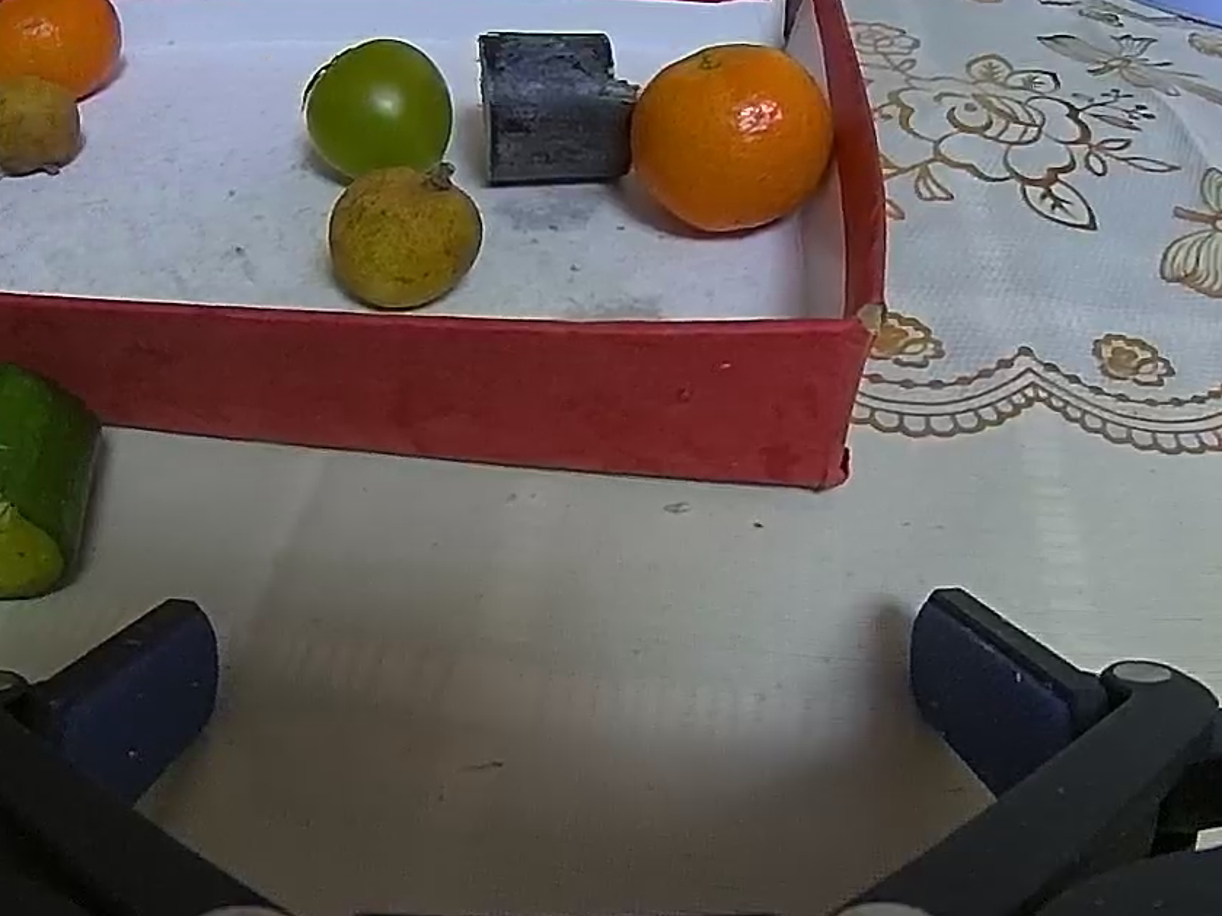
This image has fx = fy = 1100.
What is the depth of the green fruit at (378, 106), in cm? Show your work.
Actual size ≈ 3.6 cm
Endpoints: (304, 116), (450, 98)
Size in the image = √((450 - 304)² + (116 - 98)²) = 147 px
Depth = focal length · actual size / size in the image = 1100 · 3.6 / 147 = 26.9 cm
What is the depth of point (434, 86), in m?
0.252
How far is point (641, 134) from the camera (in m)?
0.236
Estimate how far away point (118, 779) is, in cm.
10.2
